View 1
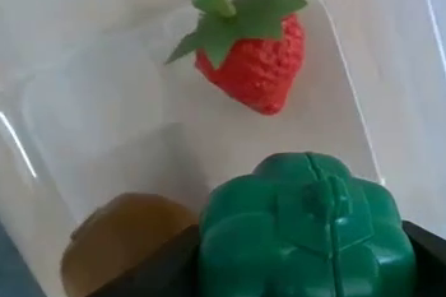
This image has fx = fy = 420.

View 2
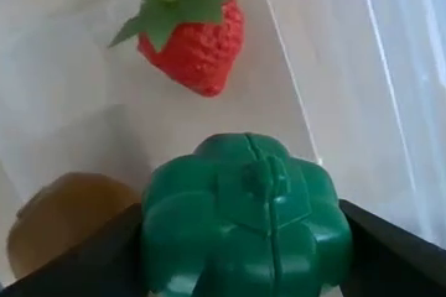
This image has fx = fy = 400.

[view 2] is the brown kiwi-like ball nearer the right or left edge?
left
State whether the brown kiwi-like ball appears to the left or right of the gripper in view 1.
left
